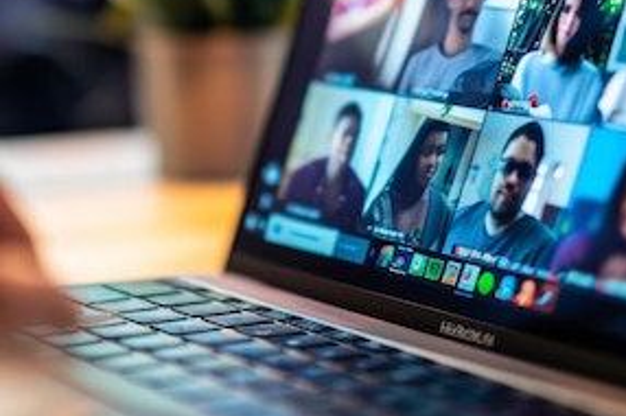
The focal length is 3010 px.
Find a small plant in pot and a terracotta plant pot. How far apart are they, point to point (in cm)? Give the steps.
Small plant in pot: pixel (206, 31), depth ≈ 198.8 cm
Terracotta plant pot: pixel (206, 97), depth ≈ 198.1 cm
Offset in the image plane ≈ 4.3 cm
Depth offset = 198.8 - 198.1 = 0.7 cm
Distance = √(offset in the image plane² + depth offset²) = √(4.3² + 0.7²) = 4.4 cm
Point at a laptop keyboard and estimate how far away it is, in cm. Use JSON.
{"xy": [322, 395], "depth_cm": 113.6}
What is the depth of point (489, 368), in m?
1.184
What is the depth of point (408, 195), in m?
1.265
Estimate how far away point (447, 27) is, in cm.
128.4
